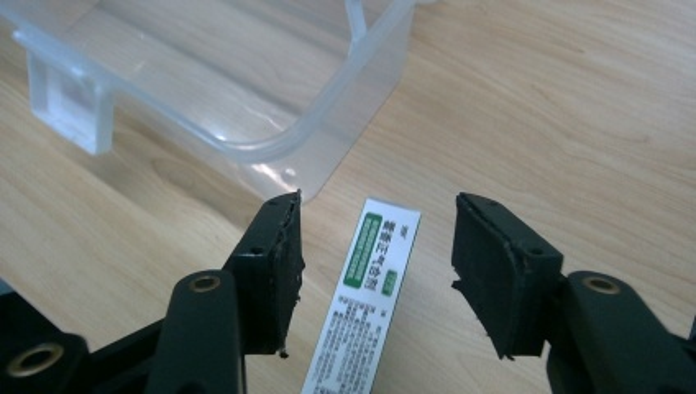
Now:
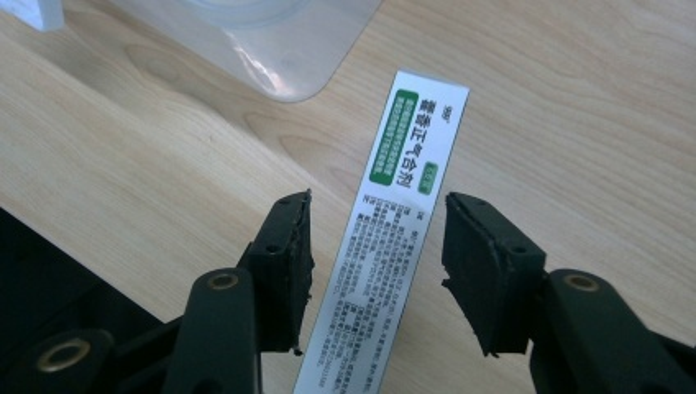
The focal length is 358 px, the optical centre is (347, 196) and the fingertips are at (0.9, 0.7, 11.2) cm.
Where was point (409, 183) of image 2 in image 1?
[374, 286]
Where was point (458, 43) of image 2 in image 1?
[426, 163]
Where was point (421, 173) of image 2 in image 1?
[384, 278]
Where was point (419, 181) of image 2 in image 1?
[382, 285]
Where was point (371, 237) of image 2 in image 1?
[344, 331]
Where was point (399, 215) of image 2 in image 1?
[366, 313]
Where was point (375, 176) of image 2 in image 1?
[347, 280]
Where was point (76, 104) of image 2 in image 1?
[104, 206]
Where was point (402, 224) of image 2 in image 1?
[369, 320]
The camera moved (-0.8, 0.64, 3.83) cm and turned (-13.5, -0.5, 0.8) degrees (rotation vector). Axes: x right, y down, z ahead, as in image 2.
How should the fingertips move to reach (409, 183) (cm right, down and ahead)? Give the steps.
Same point in image 1: (374, 286)
Lens distortion: small
Without the rotation = (374, 286) rotated by (13.5, 0.5, -0.8) degrees = (377, 199)
Parallax in x = 377 - 409 = -32 px
Pixels from centre = 377 - 347 = 30 px
Depth = (focal length * move right - pixels from centre * move ahead) / parallax = (358 * (-0.8) - 30 * 3.83) / (-32) = (-286.4 - 114.9) / (-32) = -401.3 / (-32) = 12.5 cm
Right of the camera = (x - centre x) * depth / focal length = (409 - 347) * 12.5 / 358 = 2.2 cm
Down from the camera = (y - centre y) * depth / focal length = (183 - 196) * 12.5 / 358 = -0.5 cm
From the fingertips = (right, down, depth) - fingertips = (2.2, -0.5, 12.5) - (0.9, 0.7, 11.2) = (1.3, -1.2, 1.3) cm
Between the fingers? no
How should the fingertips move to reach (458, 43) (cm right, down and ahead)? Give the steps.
Same point in image 1: (426, 163)
Lens distortion: small
Without the rotation = (426, 163) rotated by (13.5, 0.5, -0.8) degrees = (432, 73)
Parallax in y = 73 - 43 = 30 px
Pixels from centre = 73 - 196 = -123 px
Depth = (focal length * move down - pixels from centre * move ahead) / parallax = (358 * 0.64 - (-123) * 3.83) / 30 = (229.12 - (-471.09)) / 30 = 700.21 / 30 = 23.3 cm
Right of the camera = (x - centre x) * depth / focal length = (458 - 347) * 23.3 / 358 = 7.2 cm
Down from the camera = (y - centre y) * depth / focal length = (43 - 196) * 23.3 / 358 = -10.0 cm
From the fingertips = (right, down, depth) - fingertips = (7.2, -10.0, 23.3) - (0.9, 0.7, 11.2) = (6.3, -10.7, 12.1) cm
Between the fingers? no
